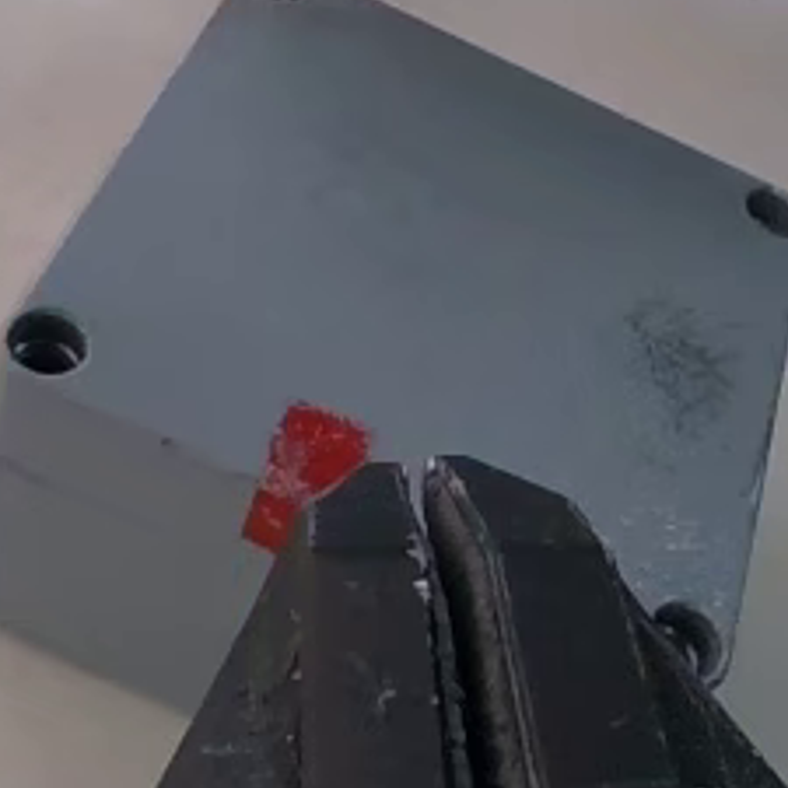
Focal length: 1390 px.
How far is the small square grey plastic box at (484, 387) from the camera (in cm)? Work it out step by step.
Real span ≈ 7.8 cm
Opposite edges: (27, 301), (764, 441)
Span in the image = √((764 - 27)² + (441 - 301)²) = 750 px
Depth = focal length × real span / span in the image = 1390 × 7.8 / 750 = 14.5 cm
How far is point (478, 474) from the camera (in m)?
0.087
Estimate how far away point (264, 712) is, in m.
0.070
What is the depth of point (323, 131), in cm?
15.4
